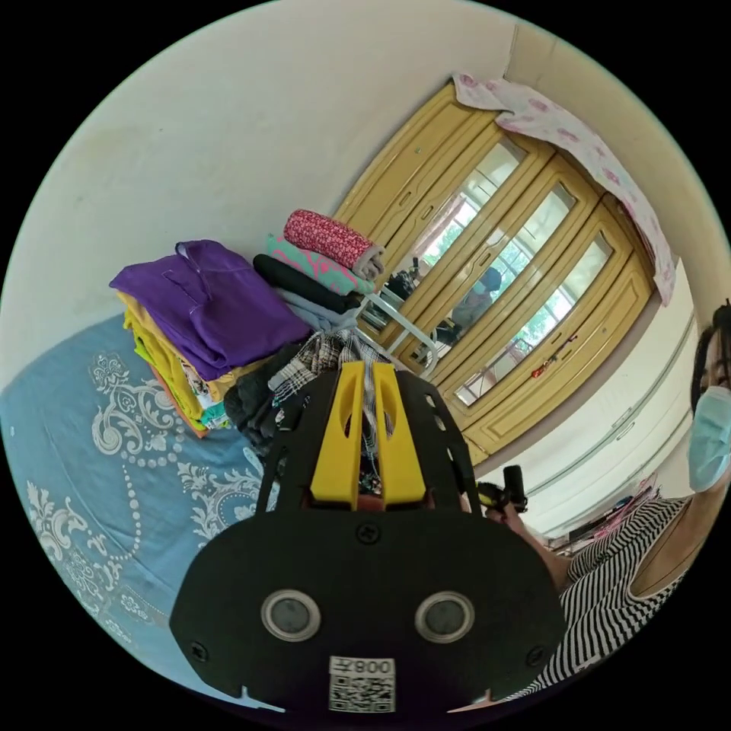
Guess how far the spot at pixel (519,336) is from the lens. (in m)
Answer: Roughly 0.926 meters from the viewpoint.
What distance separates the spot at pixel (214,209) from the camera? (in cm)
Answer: About 48.1 centimeters.
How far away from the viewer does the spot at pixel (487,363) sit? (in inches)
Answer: 41.1 inches or so.
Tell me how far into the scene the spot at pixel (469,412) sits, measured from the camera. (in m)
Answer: Close to 1.188 meters.
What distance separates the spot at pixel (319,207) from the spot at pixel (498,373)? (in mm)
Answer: Looks like 1282 millimeters.
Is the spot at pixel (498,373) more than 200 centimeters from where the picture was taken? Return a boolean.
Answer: False
